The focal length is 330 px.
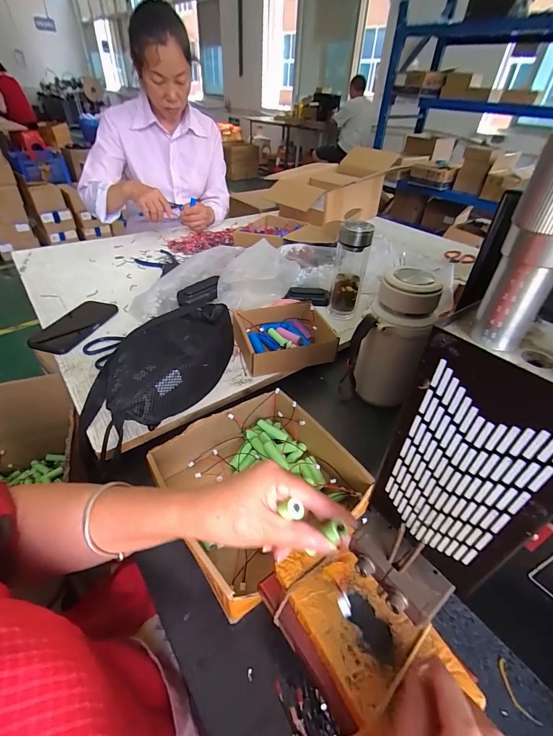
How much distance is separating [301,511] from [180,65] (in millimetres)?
1251

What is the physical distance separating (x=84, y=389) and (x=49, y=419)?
210 millimetres

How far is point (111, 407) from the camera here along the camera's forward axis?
44.3 centimetres

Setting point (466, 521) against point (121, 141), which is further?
point (121, 141)

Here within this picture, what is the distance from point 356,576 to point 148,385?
0.32 m

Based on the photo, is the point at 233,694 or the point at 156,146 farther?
the point at 156,146

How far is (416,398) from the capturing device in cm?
14.8

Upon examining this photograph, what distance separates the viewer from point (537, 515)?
12.4 centimetres

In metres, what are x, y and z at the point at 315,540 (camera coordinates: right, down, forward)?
(0.030, 0.132, 0.257)

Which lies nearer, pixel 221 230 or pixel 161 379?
pixel 161 379

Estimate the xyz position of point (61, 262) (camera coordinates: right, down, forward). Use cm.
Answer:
(-59.3, -29.4, 91.9)

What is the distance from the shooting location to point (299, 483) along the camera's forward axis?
261mm

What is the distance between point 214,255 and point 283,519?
2.315 feet

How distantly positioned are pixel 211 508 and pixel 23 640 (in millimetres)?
123

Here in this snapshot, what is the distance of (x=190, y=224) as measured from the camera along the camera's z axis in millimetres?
1095

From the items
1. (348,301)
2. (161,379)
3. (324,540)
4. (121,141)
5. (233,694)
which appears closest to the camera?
(324,540)

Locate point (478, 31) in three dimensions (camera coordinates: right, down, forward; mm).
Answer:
(1139, -1894, 1864)

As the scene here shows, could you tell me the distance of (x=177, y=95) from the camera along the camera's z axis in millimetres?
1044

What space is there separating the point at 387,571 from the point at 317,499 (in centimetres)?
7.4

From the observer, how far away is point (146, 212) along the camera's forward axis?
0.99 meters

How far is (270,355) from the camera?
55.3cm

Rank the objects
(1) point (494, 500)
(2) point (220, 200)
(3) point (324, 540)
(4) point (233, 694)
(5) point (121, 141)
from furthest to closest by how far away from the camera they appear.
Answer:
(2) point (220, 200) → (5) point (121, 141) → (4) point (233, 694) → (3) point (324, 540) → (1) point (494, 500)

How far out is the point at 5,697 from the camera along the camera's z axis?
167 mm
